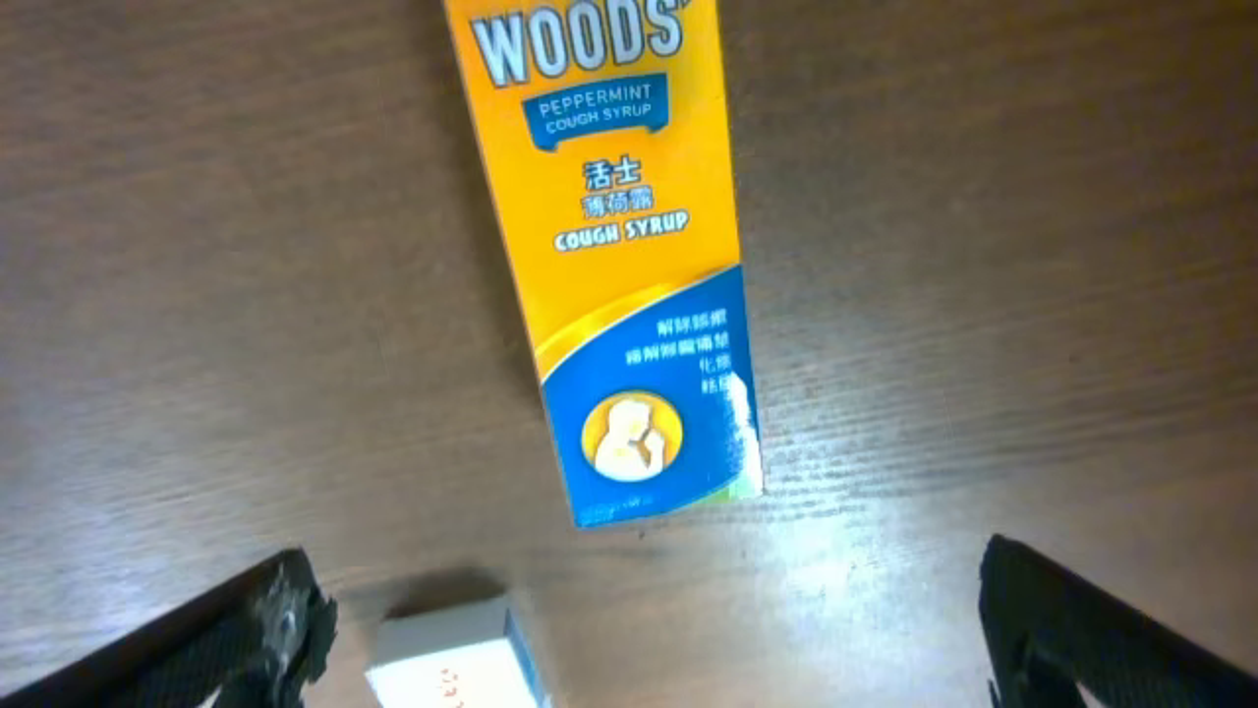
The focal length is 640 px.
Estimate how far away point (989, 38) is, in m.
0.182
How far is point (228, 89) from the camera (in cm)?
17.0
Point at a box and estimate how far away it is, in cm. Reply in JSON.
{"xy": [592, 71], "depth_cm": 13.7}
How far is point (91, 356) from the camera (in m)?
0.194
